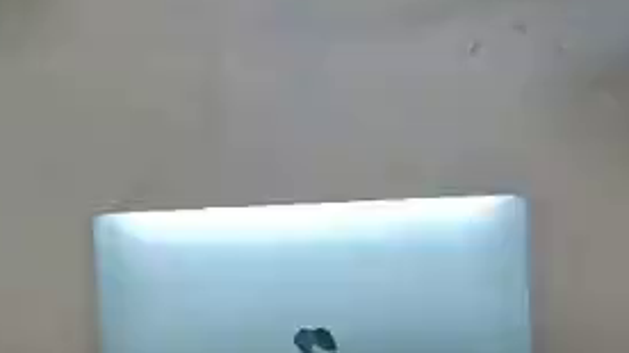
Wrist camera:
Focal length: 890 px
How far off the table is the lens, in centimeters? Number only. 62.5
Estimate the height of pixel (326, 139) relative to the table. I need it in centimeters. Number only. 0.0
